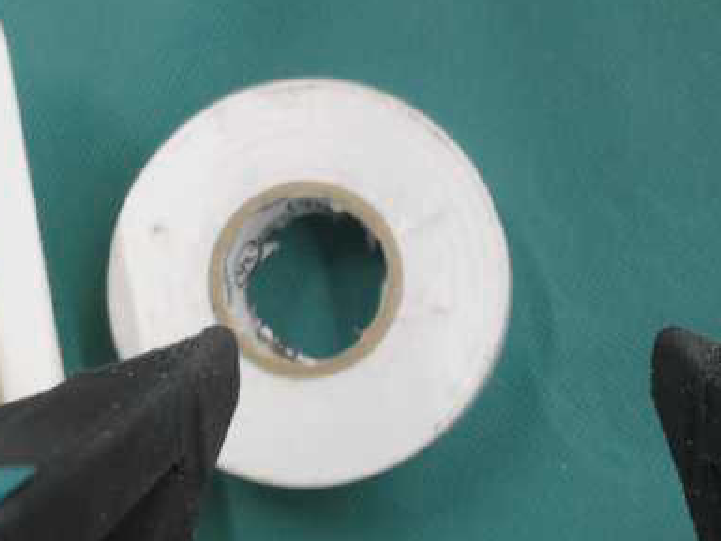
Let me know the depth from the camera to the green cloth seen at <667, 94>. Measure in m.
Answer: 0.239
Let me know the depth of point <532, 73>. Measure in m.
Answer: 0.244
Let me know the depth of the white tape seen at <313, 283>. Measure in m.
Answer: 0.246
